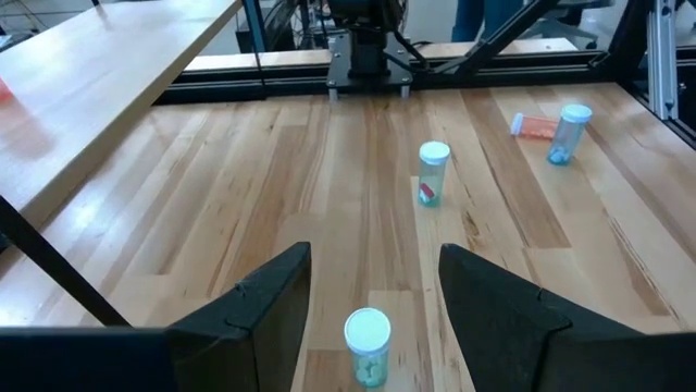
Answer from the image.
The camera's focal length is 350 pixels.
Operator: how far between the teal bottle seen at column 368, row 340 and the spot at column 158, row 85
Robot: roughly 0.241 m
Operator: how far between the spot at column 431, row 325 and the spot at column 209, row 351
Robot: roughly 0.245 m
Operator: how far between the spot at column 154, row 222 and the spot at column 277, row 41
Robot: roughly 1.788 m
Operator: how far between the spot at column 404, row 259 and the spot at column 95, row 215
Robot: roughly 0.331 m
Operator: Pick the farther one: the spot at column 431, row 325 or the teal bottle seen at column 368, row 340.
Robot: the spot at column 431, row 325
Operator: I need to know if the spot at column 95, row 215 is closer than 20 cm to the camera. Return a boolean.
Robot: false
